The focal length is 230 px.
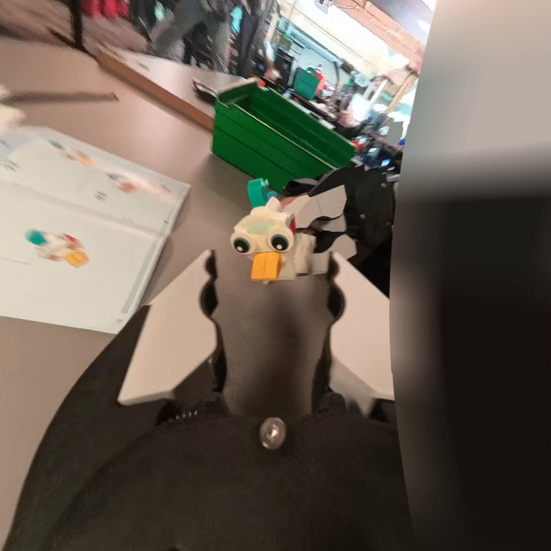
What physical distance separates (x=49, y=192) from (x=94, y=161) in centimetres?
6.8

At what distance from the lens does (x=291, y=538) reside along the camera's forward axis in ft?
0.123

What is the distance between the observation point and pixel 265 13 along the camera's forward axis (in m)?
1.332

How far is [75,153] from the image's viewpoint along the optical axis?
0.837 feet

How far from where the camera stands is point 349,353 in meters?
0.072

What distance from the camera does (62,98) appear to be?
345 millimetres

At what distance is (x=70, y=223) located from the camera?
0.203 m

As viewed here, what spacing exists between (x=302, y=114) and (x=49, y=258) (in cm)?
56.6

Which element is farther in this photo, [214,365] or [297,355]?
[297,355]

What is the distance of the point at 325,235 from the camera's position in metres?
0.231

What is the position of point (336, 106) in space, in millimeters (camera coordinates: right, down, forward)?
(1044, -2900, 3957)

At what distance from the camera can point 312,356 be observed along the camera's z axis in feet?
0.759

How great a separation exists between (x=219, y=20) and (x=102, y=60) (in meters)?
4.100

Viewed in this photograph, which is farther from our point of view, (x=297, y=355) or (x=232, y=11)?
(x=232, y=11)

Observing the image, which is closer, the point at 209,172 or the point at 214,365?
the point at 214,365

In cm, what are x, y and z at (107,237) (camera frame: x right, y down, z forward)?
(-15.3, -3.5, 21.1)

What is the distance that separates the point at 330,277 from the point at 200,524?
108 millimetres

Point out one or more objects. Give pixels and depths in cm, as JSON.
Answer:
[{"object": "model", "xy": [265, 241], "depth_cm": 13.4}]
